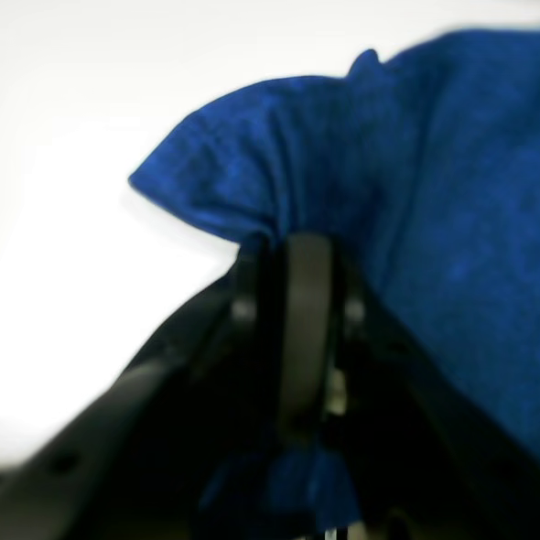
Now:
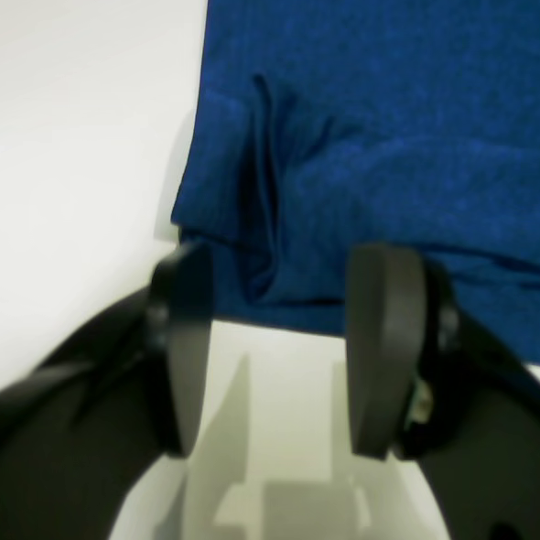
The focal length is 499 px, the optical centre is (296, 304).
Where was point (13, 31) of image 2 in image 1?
out of view
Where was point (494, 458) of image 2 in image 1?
on the gripper
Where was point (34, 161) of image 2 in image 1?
out of view
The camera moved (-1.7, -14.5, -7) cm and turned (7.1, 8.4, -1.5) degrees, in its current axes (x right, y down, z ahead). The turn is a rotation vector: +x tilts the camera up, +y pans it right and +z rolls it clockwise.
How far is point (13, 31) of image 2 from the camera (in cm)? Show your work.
Match in image 1: out of view, so can't triangulate
Depth by eye ≈ 18.1 cm
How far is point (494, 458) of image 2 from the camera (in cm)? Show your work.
Match in image 1: it moves with the camera, so can't triangulate
Depth by eye ≈ 7.3 cm
